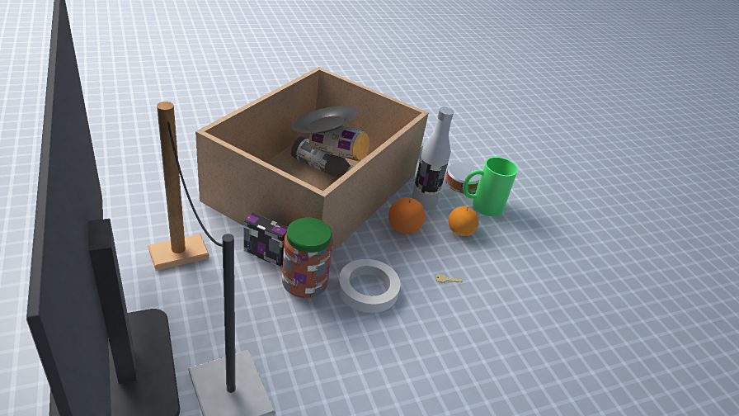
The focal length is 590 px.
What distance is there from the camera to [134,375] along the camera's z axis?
86.0 cm

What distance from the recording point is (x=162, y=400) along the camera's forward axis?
0.849 meters

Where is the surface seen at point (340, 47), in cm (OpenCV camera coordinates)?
(-9.5, -52.2, 190.5)

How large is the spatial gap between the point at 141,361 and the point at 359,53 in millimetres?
1277

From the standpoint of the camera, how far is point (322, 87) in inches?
55.28

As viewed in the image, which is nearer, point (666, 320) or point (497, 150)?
point (666, 320)

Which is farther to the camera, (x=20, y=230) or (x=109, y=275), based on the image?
(x=20, y=230)

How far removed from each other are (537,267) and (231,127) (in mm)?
685

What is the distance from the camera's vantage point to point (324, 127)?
1.240 m

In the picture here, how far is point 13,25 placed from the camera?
1.715 meters

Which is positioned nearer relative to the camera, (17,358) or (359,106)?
(17,358)

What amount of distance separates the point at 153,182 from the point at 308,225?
1.411ft

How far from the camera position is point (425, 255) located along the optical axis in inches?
46.55

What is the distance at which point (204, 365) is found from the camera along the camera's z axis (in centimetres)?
89.8

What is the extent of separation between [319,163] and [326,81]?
21.2 cm

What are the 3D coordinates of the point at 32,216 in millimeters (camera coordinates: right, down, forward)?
(-642, 17, 1116)

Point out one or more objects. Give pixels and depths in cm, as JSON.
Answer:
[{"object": "can", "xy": [458, 177], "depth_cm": 135.5}, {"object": "mug", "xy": [492, 186], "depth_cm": 126.4}, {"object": "plate", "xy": [324, 120], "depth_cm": 128.2}, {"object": "bottle", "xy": [319, 158], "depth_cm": 132.0}]

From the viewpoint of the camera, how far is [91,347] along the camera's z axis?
24.04 inches
